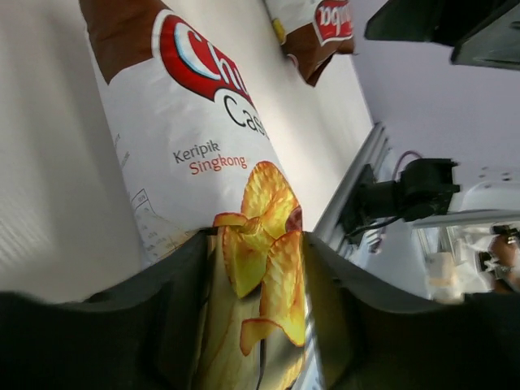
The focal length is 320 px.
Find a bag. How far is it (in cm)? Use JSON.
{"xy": [201, 168], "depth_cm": 13.8}
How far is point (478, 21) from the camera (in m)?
0.251
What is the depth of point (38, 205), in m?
0.176
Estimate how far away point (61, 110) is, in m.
0.193
